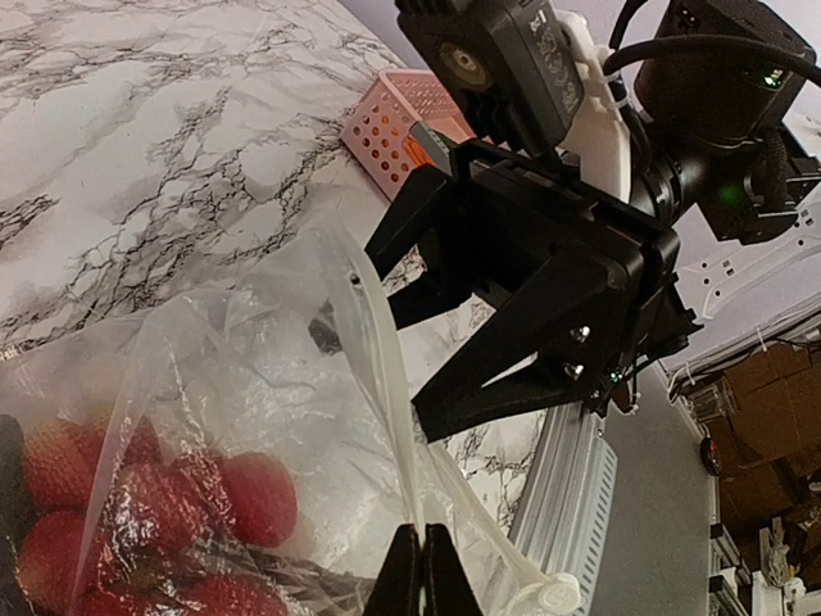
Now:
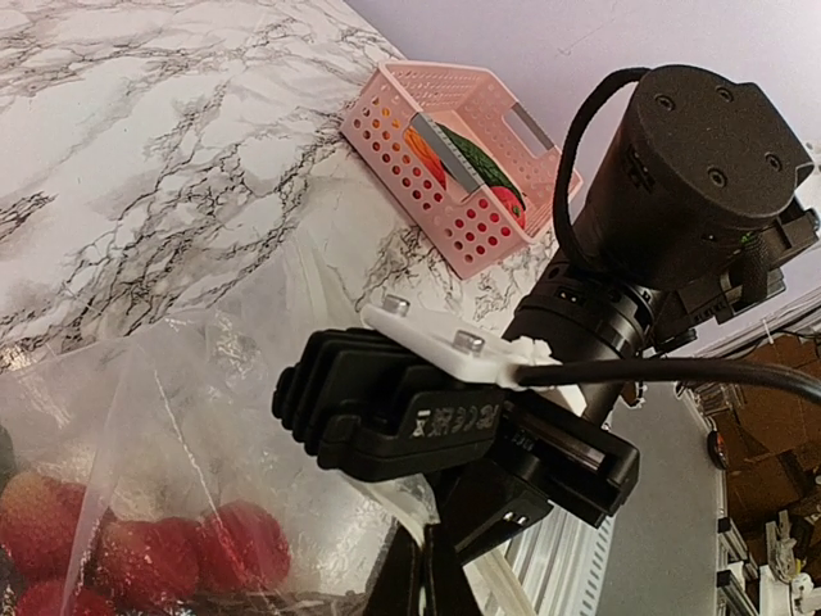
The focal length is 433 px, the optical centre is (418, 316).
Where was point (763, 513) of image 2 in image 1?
[757, 520]
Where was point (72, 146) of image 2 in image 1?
[75, 150]
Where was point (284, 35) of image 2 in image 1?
[285, 41]
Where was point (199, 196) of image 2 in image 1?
[201, 202]
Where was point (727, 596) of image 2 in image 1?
[720, 601]
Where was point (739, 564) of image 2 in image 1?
[732, 569]
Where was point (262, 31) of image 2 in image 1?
[263, 37]
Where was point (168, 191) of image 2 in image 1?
[171, 197]
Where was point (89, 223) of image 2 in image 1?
[92, 227]
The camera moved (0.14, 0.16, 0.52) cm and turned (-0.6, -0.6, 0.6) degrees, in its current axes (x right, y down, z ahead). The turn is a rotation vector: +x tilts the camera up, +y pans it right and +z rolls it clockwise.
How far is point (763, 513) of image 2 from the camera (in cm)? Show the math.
In image 1: (757, 520)
Lens distortion: too large to triangulate
Depth ≈ 200.2 cm
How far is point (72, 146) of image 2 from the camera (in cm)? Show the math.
In image 1: (75, 150)
Lens distortion: too large to triangulate
Depth ≈ 20.4 cm
